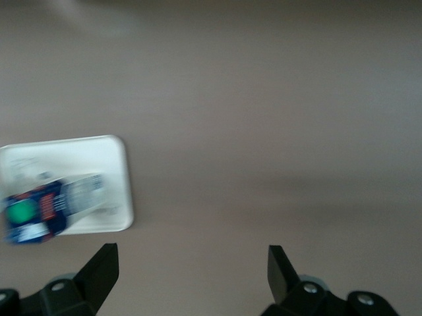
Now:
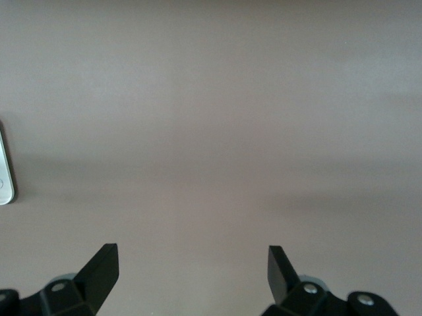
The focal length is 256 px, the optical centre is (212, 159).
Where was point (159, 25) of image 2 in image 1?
[301, 40]
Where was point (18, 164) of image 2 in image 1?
[139, 187]
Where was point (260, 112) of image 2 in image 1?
[407, 126]
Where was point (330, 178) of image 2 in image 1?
out of view
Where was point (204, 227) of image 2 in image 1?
[341, 251]
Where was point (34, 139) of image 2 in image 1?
[158, 160]
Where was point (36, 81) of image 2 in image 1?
[166, 100]
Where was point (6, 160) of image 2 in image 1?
[129, 183]
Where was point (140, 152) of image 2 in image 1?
[274, 171]
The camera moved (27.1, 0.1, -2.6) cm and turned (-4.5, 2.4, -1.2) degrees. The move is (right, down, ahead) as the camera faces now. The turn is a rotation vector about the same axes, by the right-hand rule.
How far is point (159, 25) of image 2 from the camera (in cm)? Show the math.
Same point in image 1: (301, 40)
Lens distortion: small
With the camera's turn undone = (301, 40) rotated by (4.5, -2.4, 1.2) degrees = (295, 18)
Shift in x = 295 - 159 = 136 px
Pixels from centre = 295 - 212 = 83 px
Depth = (focal length × move right - pixels from centre × move ahead) / shift = (256 × 27.1 - 83 × (-2.6)) / 136 = (6937.6 - (-215.8)) / 136 = 7153.4 / 136 = 52.6 cm
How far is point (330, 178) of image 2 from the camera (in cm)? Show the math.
Same point in image 1: out of view, so can't triangulate
Depth ≈ 55.9 cm
